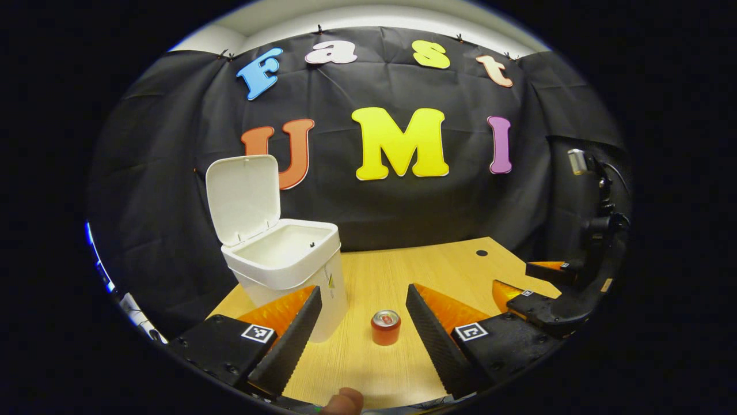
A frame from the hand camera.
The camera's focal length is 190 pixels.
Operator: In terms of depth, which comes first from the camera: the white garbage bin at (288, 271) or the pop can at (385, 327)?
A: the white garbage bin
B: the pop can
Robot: A
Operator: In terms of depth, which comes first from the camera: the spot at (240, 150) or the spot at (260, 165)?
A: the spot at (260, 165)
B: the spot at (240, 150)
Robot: A
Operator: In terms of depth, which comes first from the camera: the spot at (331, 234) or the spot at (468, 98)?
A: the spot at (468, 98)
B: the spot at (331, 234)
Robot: B
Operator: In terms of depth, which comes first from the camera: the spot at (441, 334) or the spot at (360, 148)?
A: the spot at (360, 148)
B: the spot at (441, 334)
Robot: B
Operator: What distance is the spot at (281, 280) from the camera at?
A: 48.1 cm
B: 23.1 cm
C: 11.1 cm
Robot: B
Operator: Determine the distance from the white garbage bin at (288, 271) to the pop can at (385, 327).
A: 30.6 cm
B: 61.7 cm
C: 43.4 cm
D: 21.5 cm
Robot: D
